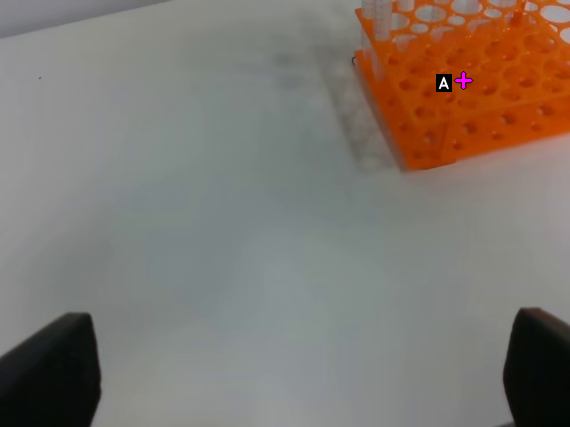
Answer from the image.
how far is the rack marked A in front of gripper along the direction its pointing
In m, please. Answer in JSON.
{"answer_m": 0.352}
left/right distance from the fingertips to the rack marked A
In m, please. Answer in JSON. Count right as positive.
{"right_m": 0.141}
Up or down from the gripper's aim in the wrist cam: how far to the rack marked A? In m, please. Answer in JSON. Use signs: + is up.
{"up_m": 0.004}
